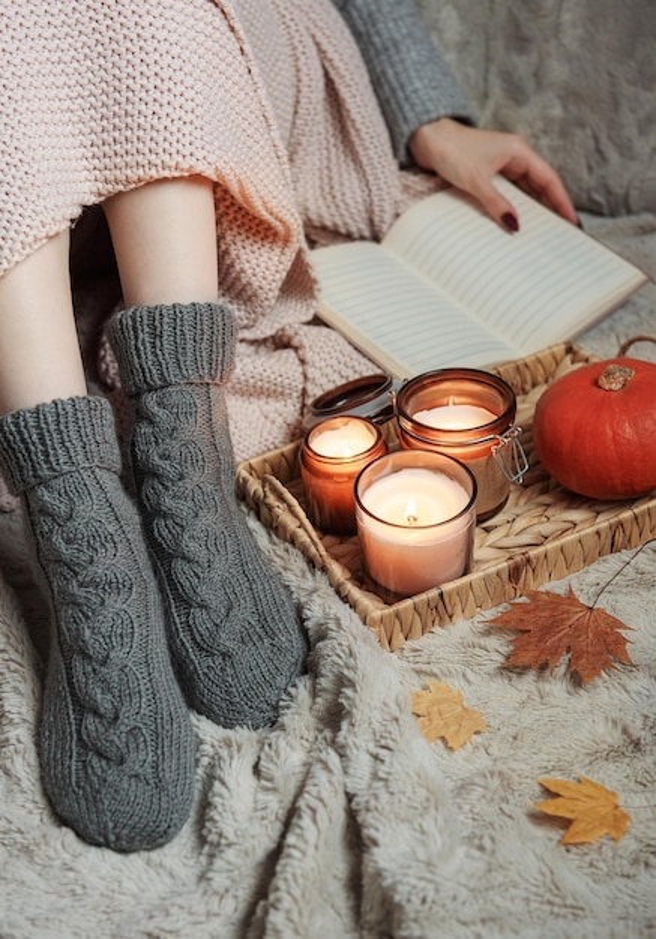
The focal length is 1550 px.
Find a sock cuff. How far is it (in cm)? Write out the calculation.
Location: (173, 345)
Endpoints: (114, 351), (236, 338)
Size in the image = √((236 - 114)² + (351 - 338)²) = 123 px
True size ≈ 8.6 cm
Depth = focal length · true size / size in the image = 1550 · 8.6 / 123 = 108.4 cm
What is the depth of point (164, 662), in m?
1.030
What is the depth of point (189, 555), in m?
1.062
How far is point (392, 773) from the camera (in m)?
0.955
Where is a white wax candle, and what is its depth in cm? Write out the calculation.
Location: (415, 530)
Endpoints: (410, 594), (419, 468)
Size in the image = √((419 - 410)² + (594 - 468)²) = 126 px
True size ≈ 8.7 cm
Depth = focal length · true size / size in the image = 1550 · 8.7 / 126 = 107.0 cm
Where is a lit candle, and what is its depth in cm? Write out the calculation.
Location: (466, 428)
Endpoints: (419, 375), (514, 480)
Size in the image = √((514 - 419)² + (480 - 375)²) = 142 px
True size ≈ 10.5 cm
Depth = focal length · true size / size in the image = 1550 · 10.5 / 142 = 114.6 cm
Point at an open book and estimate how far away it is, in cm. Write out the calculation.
Location: (469, 284)
Endpoints: (321, 299), (640, 272)
Size in the image = √((640 - 321)² + (299 - 272)²) = 320 px
True size ≈ 28.5 cm
Depth = focal length · true size / size in the image = 1550 · 28.5 / 320 = 138.0 cm
